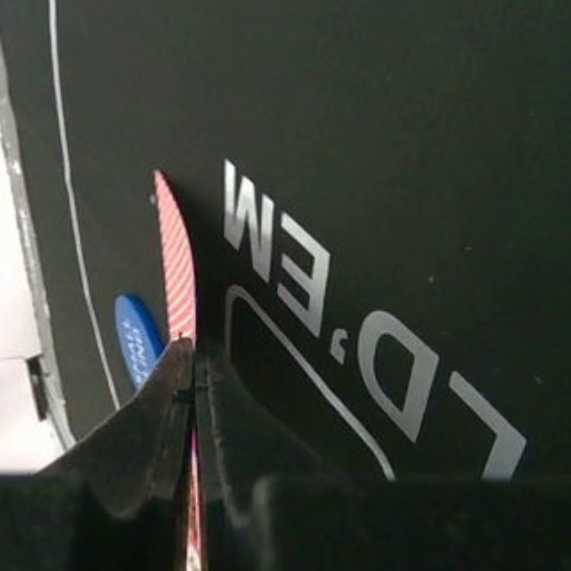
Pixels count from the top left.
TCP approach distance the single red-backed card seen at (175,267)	5 cm
